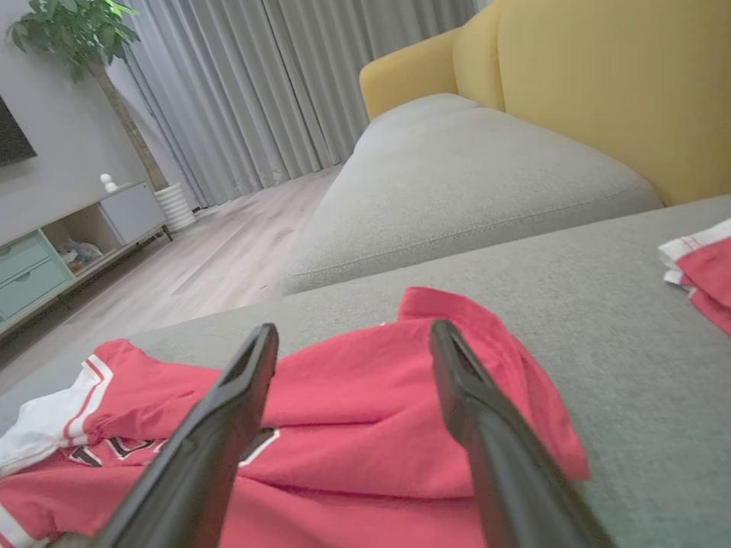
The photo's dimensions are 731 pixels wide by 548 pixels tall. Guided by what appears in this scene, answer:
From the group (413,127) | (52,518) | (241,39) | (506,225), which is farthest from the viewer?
(241,39)

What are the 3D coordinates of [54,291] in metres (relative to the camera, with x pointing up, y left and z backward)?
(-0.089, 1.692, -1.943)

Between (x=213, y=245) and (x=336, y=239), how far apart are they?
6.579 ft

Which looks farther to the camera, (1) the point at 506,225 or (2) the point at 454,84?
(2) the point at 454,84

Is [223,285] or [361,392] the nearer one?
[361,392]

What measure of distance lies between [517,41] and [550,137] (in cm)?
54.7

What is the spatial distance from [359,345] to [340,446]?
70 mm

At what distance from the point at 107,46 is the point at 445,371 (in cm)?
350.5

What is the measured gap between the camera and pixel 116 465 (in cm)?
20.9

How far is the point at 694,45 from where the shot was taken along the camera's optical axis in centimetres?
43.0

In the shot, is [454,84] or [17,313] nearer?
[17,313]

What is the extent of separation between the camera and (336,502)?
0.491ft

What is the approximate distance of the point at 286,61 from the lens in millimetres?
3329

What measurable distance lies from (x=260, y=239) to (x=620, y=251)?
2020 mm

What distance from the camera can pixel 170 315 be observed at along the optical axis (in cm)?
155.7

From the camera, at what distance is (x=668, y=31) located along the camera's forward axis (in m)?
0.463

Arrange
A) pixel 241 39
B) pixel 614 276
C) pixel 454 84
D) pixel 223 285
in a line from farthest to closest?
pixel 241 39 > pixel 454 84 > pixel 223 285 > pixel 614 276

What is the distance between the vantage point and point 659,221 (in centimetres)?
32.0

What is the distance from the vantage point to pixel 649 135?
539 mm

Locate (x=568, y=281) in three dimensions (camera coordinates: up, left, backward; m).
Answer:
(-0.006, -0.140, -0.265)

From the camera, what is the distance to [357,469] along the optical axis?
152 millimetres

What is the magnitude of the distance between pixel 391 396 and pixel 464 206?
413mm

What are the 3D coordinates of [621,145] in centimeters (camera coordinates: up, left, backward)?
(19.8, -39.7, -61.0)
